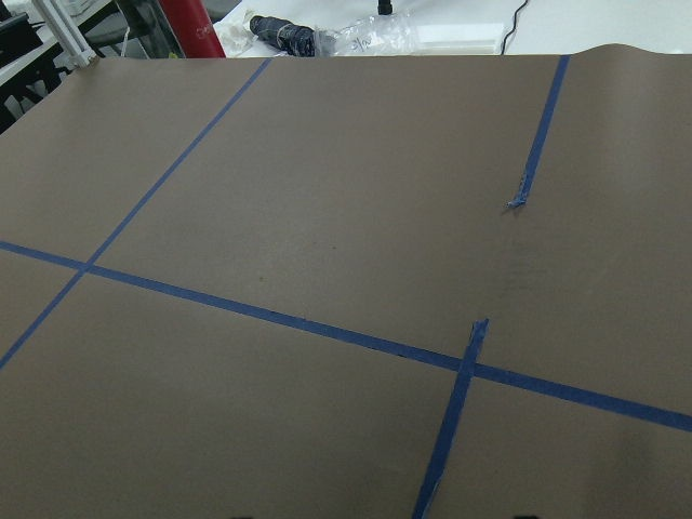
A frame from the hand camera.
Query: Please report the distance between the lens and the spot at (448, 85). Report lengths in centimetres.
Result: It's roughly 57.6 cm from the lens.
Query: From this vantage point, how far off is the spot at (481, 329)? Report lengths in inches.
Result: It's 14.4 in away.
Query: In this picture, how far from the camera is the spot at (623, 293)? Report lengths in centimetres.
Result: Roughly 35.6 cm.
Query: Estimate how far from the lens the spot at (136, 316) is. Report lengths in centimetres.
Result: Roughly 46.1 cm.
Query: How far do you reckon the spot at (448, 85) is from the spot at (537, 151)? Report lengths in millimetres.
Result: About 157 mm apart.
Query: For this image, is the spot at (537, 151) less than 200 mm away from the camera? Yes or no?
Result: No
